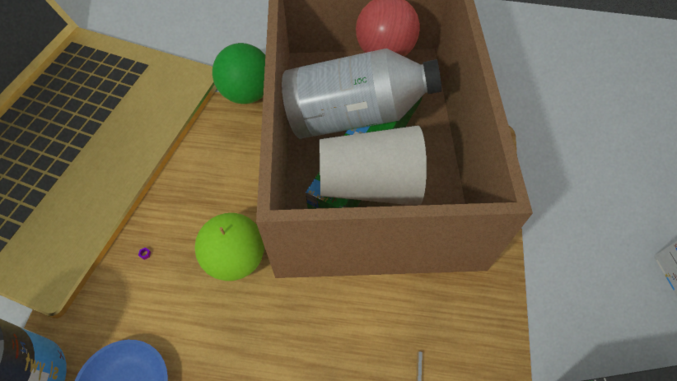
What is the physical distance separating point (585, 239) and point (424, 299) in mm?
174

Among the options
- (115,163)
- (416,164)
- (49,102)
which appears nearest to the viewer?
(416,164)

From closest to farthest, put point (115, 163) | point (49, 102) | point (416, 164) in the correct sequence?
point (416, 164), point (115, 163), point (49, 102)

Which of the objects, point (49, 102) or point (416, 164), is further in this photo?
point (49, 102)

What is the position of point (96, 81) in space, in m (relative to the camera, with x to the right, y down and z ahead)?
(-0.283, -0.127, 0.547)

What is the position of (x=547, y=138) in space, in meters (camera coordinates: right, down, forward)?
(0.232, -0.058, 0.523)

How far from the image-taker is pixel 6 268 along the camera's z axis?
0.433m

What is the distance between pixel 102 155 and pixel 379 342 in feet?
1.125

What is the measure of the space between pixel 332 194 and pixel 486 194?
0.444ft

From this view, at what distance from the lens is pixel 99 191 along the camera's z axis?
1.557 ft

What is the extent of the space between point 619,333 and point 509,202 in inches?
6.91

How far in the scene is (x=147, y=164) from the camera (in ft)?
1.611

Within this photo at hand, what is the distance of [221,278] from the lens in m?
0.411

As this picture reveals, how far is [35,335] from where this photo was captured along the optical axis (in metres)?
0.376

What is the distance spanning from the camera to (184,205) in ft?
1.576

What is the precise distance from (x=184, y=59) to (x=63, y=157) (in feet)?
0.579

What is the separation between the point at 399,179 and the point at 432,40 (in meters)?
0.267

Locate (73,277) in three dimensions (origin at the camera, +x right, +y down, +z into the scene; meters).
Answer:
(-0.242, 0.080, 0.429)

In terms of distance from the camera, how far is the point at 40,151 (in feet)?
1.634

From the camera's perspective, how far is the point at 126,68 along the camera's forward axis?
1.828 feet

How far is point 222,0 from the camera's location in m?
0.639
